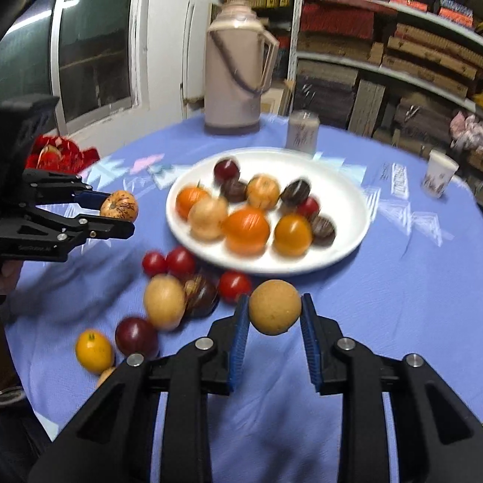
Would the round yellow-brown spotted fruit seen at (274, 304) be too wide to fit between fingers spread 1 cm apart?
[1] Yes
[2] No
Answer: 1
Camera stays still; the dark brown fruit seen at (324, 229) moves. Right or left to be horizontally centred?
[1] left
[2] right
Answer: 1
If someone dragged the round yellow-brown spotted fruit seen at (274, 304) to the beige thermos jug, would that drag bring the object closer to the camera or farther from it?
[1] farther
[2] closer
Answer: 1
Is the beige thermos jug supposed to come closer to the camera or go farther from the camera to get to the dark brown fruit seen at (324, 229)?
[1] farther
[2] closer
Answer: 2
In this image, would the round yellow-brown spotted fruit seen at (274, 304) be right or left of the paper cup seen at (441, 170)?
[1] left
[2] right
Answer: 1
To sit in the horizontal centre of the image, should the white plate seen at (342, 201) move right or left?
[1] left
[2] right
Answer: 1
